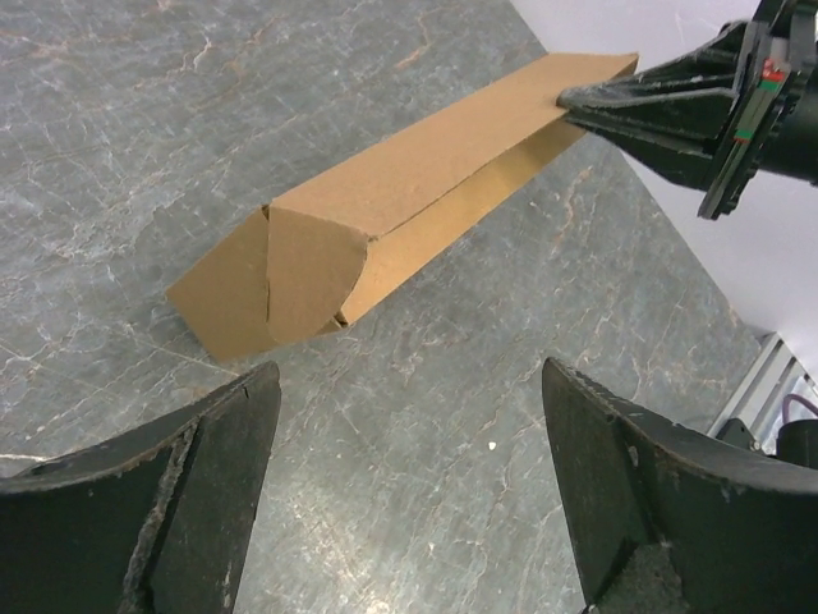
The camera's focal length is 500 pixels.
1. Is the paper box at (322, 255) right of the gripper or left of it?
left
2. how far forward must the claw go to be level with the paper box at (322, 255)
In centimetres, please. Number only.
5.9
